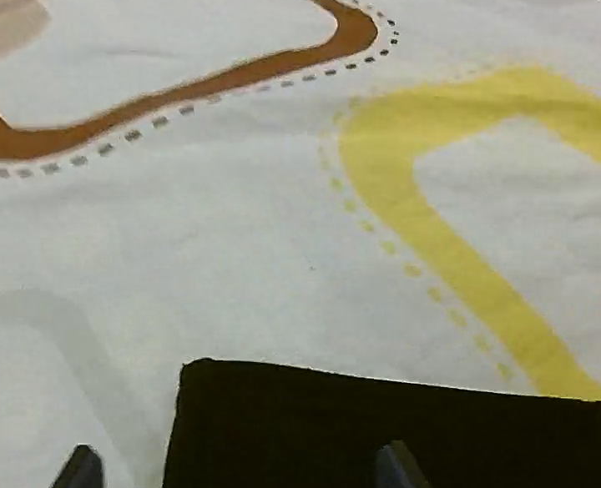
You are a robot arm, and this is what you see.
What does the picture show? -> It shows a dark, flat-looking object on a pale patterned fabric, with two gripper tips at the bottom edge.
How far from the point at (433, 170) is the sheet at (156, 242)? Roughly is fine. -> 5 in.
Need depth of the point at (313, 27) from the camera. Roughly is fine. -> 11 in.
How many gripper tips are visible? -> Two gripper tips are visible.
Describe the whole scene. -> A pale fabric printed with curving brown, yellow and faint grey bands fills most of the view, with dotted lines running beside some of the bands. A very dark, flat-looking object with a fairly straight top edge lies at the bottom. Two dark gripper tips poke in at the bottom edge.
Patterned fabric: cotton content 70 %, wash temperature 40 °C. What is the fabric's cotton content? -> 70 %
